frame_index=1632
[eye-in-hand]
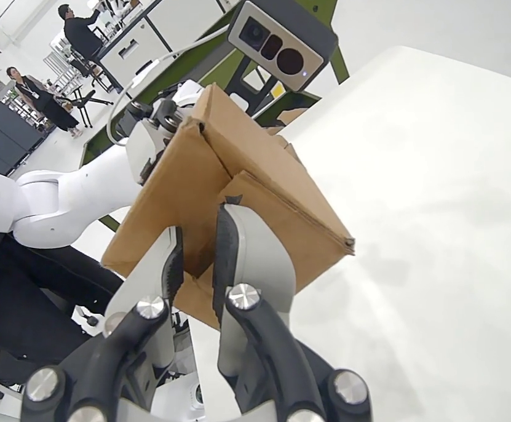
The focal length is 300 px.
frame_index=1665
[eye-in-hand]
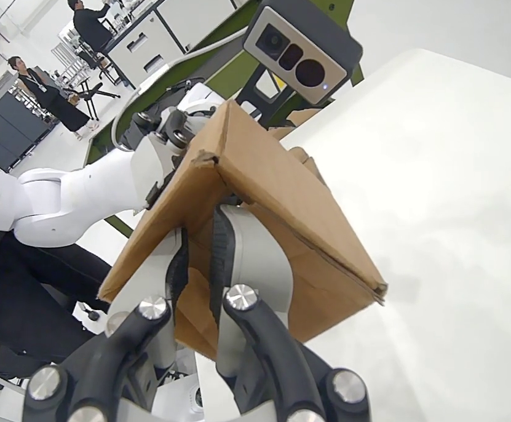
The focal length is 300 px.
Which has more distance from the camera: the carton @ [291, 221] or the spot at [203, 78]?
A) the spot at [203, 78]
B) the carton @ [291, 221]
A
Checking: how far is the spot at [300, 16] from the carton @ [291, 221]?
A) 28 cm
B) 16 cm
B
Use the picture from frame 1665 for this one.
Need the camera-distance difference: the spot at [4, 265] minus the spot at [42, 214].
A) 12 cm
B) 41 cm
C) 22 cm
C
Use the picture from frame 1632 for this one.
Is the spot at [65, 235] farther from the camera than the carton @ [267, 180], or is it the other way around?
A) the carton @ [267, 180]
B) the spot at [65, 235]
B
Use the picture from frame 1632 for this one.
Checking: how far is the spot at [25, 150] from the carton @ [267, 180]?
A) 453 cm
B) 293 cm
A
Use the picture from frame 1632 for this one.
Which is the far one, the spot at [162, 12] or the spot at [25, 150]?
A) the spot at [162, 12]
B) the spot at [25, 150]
B
